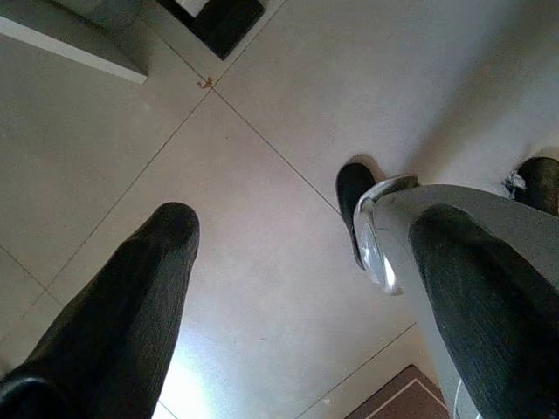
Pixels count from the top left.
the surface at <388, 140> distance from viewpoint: 598 mm.
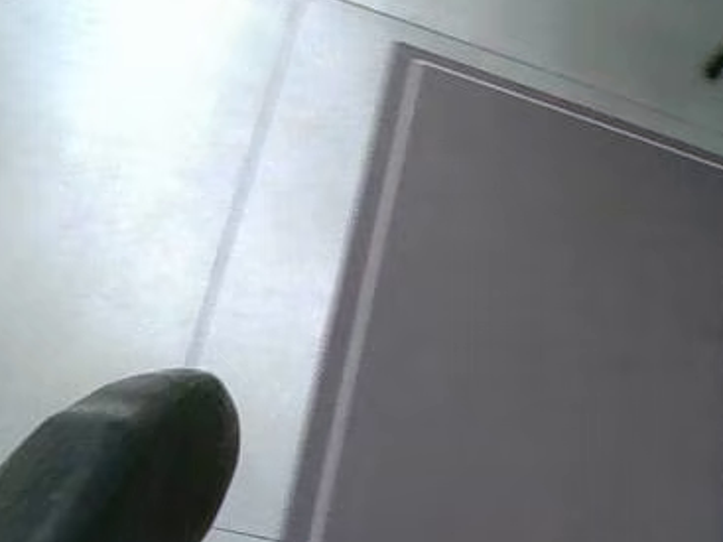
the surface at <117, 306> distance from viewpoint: 740 mm.
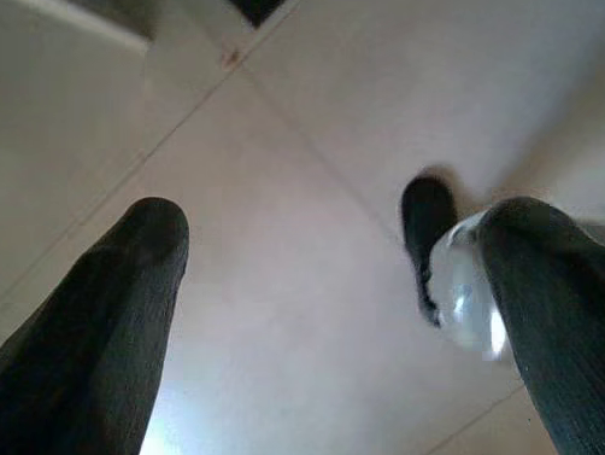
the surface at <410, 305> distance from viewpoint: 649 mm.
